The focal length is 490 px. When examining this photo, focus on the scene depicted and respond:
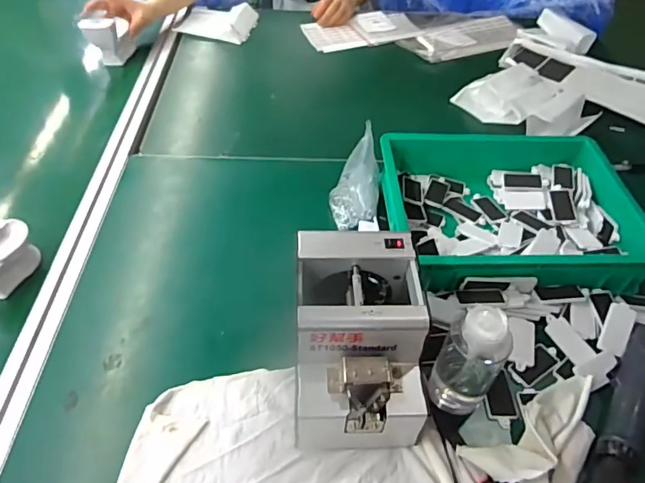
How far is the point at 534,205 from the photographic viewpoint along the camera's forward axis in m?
0.74

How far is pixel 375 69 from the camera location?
1048 mm

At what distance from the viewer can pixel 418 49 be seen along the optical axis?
3.537ft

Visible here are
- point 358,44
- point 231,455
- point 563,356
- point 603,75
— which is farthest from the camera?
point 358,44

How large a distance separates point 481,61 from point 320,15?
1.246ft

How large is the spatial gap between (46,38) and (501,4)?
5.121 ft

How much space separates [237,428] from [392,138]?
0.46 meters

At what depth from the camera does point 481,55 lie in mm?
1066

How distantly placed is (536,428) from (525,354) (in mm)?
98

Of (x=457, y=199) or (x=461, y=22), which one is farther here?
(x=461, y=22)

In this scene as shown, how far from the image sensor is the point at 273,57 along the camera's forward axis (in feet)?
3.43

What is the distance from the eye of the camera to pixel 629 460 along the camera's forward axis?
47.3 centimetres

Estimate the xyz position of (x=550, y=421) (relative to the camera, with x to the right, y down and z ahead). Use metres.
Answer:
(0.242, 0.191, 0.517)

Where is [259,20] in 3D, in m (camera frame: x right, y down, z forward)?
(-0.147, -0.513, 1.137)

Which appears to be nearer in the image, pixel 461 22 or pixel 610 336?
pixel 610 336

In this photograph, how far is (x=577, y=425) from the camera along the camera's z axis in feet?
1.69

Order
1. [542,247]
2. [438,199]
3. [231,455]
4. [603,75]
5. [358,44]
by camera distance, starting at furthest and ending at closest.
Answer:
[358,44] > [603,75] > [438,199] > [542,247] > [231,455]

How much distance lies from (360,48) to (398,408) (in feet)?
2.77

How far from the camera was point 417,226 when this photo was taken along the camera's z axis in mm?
707

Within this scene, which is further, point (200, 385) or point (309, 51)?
point (309, 51)

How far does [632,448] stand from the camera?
47.8 centimetres

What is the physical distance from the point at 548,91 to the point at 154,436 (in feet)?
2.85

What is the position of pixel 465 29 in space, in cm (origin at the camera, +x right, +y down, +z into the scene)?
(34.0, -50.3, 115.4)
